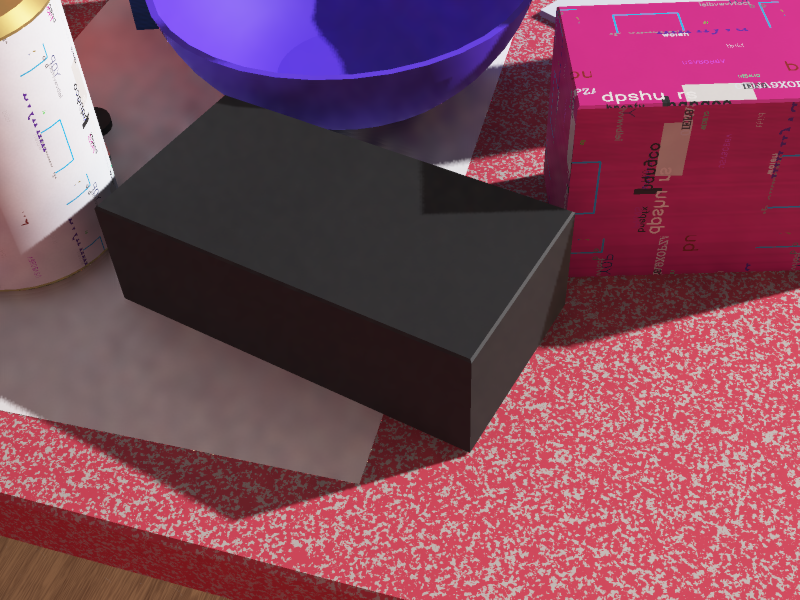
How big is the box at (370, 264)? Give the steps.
Actual span ≈ 15.5 cm
Edges: (146, 164), (540, 340)
Span in the image = √((540 − 146)² + (340 − 164)²) = 432 px
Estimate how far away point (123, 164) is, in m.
0.45
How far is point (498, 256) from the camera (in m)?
0.33
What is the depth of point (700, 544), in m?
0.31
